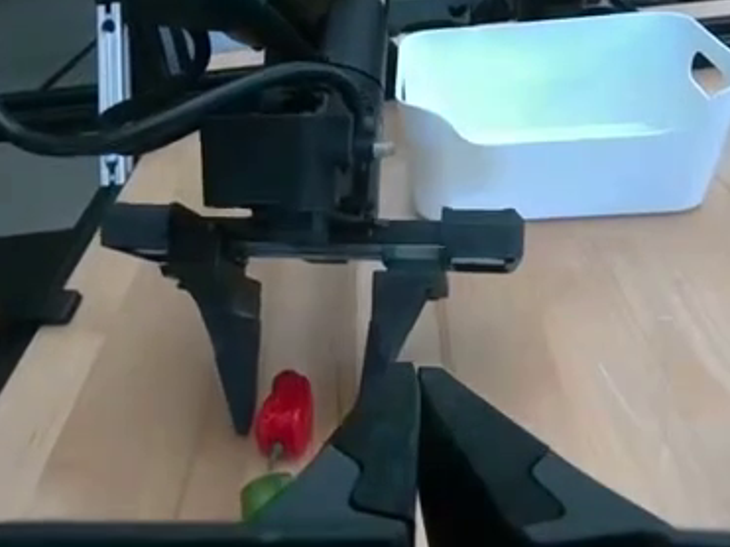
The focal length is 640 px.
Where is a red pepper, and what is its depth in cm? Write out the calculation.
Pixel: (286, 416)
Edge pixels: (283, 370), (283, 459)
Size in pixels = 459 - 370 = 89 px
Physical size ~ 3.8 cm
Depth = focal length * physical size / size in pixels = 640 * 3.8 / 89 = 27.3 cm
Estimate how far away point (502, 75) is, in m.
0.461
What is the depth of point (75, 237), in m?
0.438
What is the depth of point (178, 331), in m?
0.349
